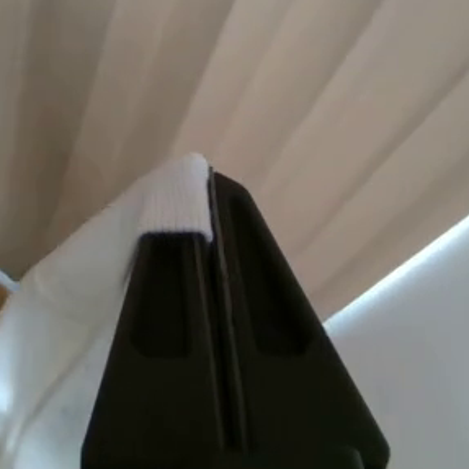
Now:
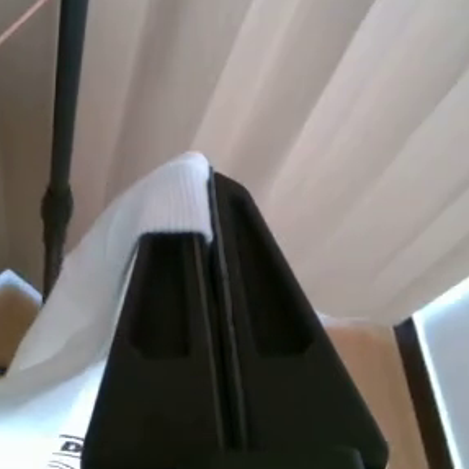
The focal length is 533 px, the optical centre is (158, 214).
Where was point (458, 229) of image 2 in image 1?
[349, 242]
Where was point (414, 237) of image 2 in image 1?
[308, 247]
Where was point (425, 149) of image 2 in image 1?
[307, 157]
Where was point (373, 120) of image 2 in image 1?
[254, 123]
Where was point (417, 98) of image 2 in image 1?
[293, 104]
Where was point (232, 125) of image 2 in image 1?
[121, 118]
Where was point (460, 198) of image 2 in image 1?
[346, 209]
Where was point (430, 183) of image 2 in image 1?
[316, 192]
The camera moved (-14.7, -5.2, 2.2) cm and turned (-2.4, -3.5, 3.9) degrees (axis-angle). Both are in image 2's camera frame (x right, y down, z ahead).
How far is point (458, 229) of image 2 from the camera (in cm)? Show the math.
Same point in image 1: (349, 242)
Lens distortion: small
With the camera's turn undone = (349, 242) rotated by (2.4, 3.5, -3.9) degrees = (387, 206)
Shift in x = 387 - 458 = -71 px
Pixels from centre = 387 - 158 = 229 px
Depth = (focal length × move right - pixels from centre × move ahead) / shift = (533 × (-14.7) - 229 × 2.2) / (-71) = (-7835.1 - 503.8) / (-71) = -8338.9 / (-71) = 117.4 cm
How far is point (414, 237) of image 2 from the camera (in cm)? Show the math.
Same point in image 1: (308, 247)
Lens distortion: small
With the camera's turn undone = (308, 247) rotated by (2.4, 3.5, -3.9) degrees = (345, 213)
Shift in x = 345 - 414 = -69 px
Pixels from centre = 345 - 158 = 187 px
Depth = (focal length × move right - pixels from centre × move ahead) / shift = (533 × (-14.7) - 187 × 2.2) / (-69) = (-7835.1 - 411.4) / (-69) = -8246.5 / (-69) = 119.5 cm
